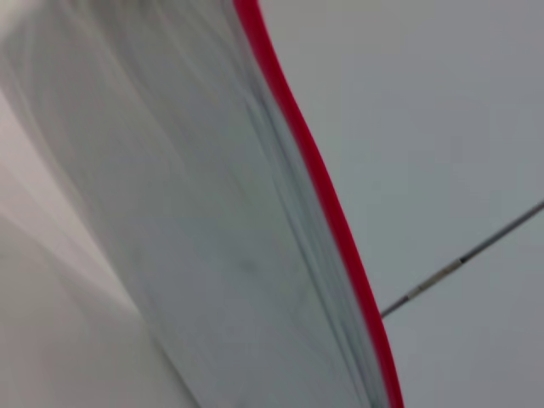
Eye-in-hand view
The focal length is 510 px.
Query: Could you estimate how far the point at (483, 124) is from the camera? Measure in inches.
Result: About 9.5 in.
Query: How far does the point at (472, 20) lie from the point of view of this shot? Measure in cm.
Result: About 23.5 cm.
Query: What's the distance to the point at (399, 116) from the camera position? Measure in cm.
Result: About 26.0 cm.
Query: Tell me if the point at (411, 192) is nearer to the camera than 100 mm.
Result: No.
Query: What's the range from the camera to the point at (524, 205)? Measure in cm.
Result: About 24.5 cm.
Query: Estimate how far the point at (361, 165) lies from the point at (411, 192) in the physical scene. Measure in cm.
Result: About 3.1 cm.
